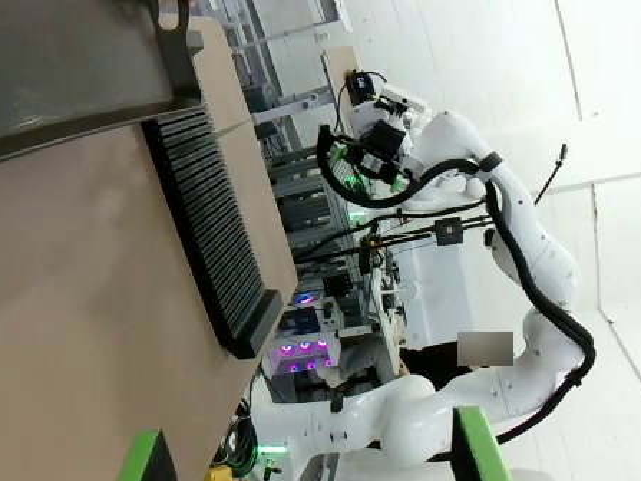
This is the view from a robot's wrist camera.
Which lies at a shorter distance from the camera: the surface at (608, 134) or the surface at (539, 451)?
The surface at (539, 451)

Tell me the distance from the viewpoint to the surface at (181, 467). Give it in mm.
561 millimeters

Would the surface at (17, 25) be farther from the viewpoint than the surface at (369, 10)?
No

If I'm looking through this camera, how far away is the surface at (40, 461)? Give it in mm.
361 millimeters

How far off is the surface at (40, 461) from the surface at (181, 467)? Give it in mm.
229 millimeters

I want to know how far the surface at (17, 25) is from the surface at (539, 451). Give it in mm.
4062 millimeters

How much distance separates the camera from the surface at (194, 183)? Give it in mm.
717 millimeters

